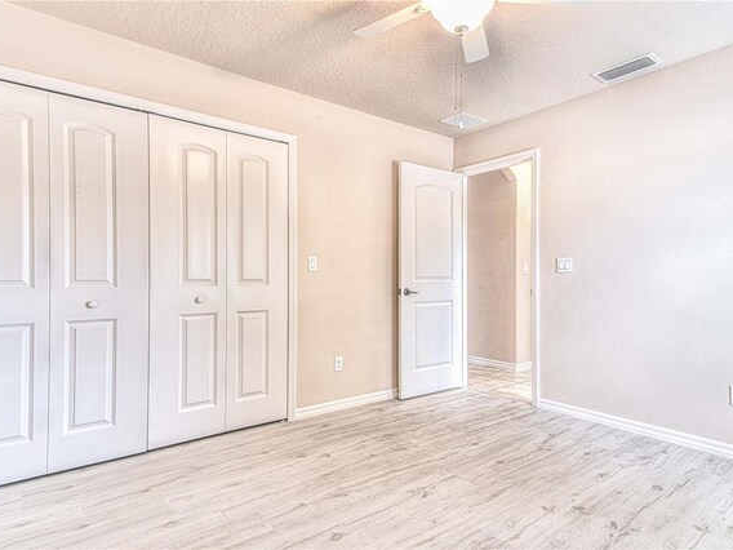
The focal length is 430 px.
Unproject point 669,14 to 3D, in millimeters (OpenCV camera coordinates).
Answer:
(1550, -1331, 2166)

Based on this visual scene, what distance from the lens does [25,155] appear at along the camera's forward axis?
7.25 feet

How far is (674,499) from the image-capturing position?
6.61 ft

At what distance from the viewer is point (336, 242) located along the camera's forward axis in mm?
3414

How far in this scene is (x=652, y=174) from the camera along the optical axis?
2794 mm

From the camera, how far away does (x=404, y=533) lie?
1760mm

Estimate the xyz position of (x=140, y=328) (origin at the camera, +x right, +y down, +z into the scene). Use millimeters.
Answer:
(-1318, 313, 2533)

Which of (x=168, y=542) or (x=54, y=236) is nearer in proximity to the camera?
(x=168, y=542)

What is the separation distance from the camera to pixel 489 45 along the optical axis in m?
2.50

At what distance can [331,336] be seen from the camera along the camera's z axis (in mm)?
3376

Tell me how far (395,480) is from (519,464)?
736 millimetres

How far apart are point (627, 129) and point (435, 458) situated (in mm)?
2534

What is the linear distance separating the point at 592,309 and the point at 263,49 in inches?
111

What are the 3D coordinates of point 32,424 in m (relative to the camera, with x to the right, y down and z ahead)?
(-1.70, 0.76, 2.23)

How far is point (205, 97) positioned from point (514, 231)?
3511 millimetres

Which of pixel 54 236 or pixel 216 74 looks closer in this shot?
pixel 54 236

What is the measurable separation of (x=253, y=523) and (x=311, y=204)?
214 centimetres

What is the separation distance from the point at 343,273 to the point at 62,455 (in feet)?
6.80

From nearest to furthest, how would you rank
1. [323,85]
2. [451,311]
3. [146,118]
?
[146,118] < [323,85] < [451,311]

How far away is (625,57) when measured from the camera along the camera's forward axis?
258 centimetres

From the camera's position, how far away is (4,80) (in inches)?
85.1

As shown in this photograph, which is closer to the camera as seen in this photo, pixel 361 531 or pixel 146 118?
pixel 361 531

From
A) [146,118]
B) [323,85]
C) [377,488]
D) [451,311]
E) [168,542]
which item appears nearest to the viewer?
[168,542]
